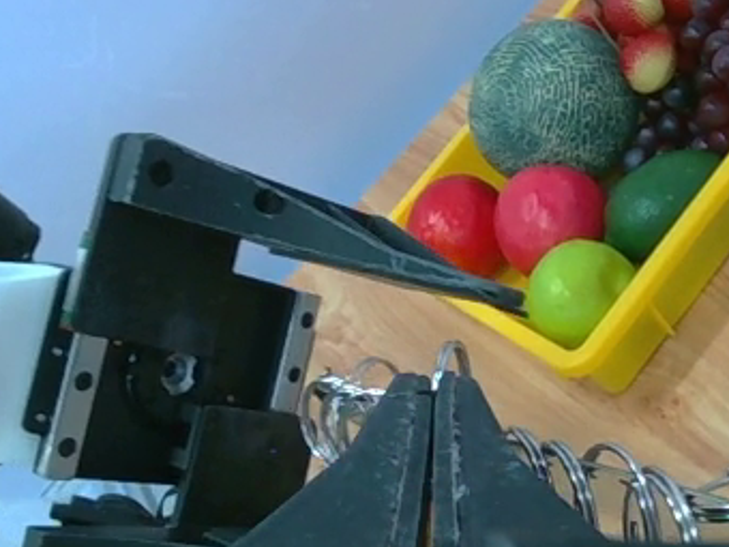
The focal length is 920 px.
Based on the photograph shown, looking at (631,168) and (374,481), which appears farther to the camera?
(631,168)

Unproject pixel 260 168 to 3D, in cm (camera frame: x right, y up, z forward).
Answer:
(-9.4, 9.7, 86.2)

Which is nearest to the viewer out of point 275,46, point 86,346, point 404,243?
point 86,346

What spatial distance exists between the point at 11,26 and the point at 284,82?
0.228 metres

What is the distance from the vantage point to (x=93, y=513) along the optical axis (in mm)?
287

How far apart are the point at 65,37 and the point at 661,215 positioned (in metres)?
0.490

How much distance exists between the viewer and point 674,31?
0.596m

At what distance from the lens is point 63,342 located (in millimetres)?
272

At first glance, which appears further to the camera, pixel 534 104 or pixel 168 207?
pixel 534 104

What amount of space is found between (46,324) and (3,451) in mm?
37

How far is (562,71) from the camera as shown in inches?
23.58

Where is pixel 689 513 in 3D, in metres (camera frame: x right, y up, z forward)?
(0.169, -0.125, 0.464)

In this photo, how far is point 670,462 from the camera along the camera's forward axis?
508mm

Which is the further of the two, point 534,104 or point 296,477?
point 534,104

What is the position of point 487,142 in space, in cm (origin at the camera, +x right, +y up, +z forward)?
(8.7, 9.1, 63.9)

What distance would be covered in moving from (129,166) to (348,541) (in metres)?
0.205

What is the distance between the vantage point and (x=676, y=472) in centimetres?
50.2

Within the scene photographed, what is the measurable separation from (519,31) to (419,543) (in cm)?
58.6

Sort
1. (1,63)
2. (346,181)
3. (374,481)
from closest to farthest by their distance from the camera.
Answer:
(374,481) → (1,63) → (346,181)

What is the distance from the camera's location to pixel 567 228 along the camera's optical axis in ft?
1.904

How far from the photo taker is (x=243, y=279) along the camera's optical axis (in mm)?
310

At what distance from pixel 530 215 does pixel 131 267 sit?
0.364 meters

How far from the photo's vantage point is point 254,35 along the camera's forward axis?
81.6 centimetres
